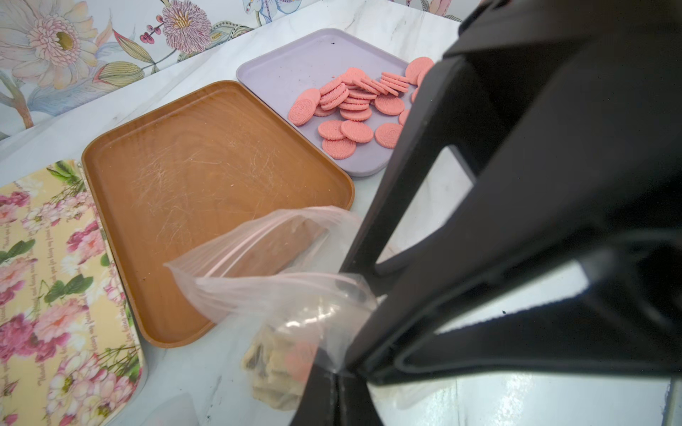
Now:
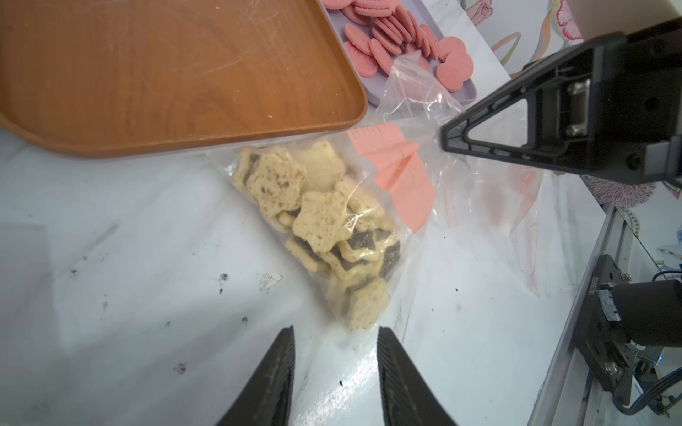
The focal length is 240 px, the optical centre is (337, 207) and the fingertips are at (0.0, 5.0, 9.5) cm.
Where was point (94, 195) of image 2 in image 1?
[204, 361]
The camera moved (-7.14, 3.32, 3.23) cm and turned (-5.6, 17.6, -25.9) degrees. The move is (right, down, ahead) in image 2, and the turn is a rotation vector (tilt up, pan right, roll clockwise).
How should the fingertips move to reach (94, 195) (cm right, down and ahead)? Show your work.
Match in image 1: (204, 361)
Lens distortion: small, but non-square pixels can throw off triangulation
Depth by eye ≈ 11.4 cm
Right of the camera = (x − centre x) × depth ÷ focal length = (94 − 337) × 11.4 ÷ 240 = -11.5 cm
Down from the camera = (y − centre y) × depth ÷ focal length = (195 − 207) × 11.4 ÷ 240 = -0.6 cm
Offset = (right, down, depth) − fingertips = (-11.5, -0.6, 11.4) − (0.0, 5.0, 9.5) = (-11.5, -5.6, 1.9) cm
Between the fingers? no
